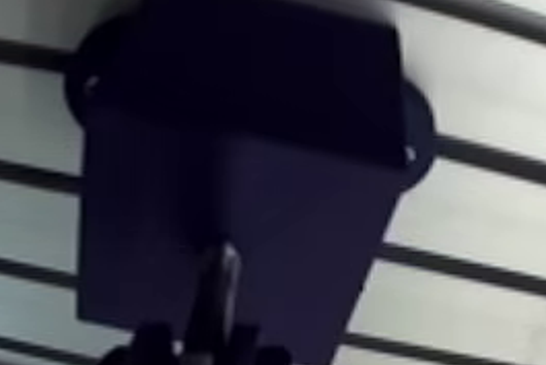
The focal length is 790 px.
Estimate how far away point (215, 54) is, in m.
0.190
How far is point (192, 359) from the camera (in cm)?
16.6
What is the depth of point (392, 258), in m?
0.293
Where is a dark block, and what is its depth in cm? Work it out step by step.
Location: (246, 97)
Opposite edges: (88, 141), (393, 202)
Size in pixels = √((393 - 88)² + (202 - 141)²) = 311 px
Real size ≈ 7.2 cm
Depth = focal length × real size / size in pixels = 790 × 7.2 / 311 = 18.3 cm
